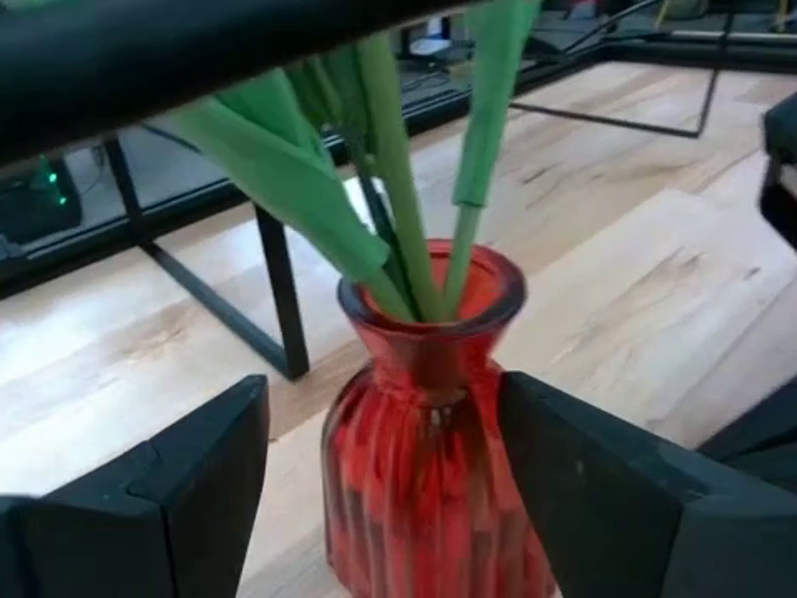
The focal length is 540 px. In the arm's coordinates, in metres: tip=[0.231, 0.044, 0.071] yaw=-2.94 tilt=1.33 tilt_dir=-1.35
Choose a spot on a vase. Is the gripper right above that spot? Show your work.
Vase: at (422, 449)
Going straight down, the gripper lands at: (388, 397)
Error right in the picture ≈ 0.007 m
Error up in the picture ≈ 0.001 m
Picture right, in the arm's axes = (cos(yaw), sin(yaw)) = (cos(-2.94), sin(-2.94)) = (-0.980, -0.200)
Picture up, in the arm's axes = (-sin(yaw), cos(yaw)) = (0.200, -0.980)
Move = error right * picture right + error up * picture up = 0.007 * (-0.980, -0.200) + 0.001 * (0.200, -0.980) = (-0.007, -0.002) m
Goal = tip + move = (0.231, 0.044) + (-0.007, -0.002) = (0.224, 0.042) m
Distance to move = sqrt((-0.007)^2 + (-0.002)^2) = 0.007 m
Lined up (within 0.02 m)? 0.007 < 0.02, so yes
